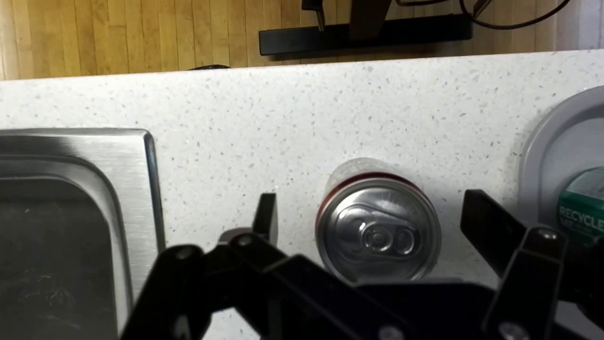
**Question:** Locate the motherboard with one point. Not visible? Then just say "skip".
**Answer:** skip

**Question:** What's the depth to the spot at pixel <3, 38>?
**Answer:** 1243mm.

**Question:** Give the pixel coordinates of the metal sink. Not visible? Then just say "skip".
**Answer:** <150, 189>

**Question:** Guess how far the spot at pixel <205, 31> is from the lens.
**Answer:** 1135mm.

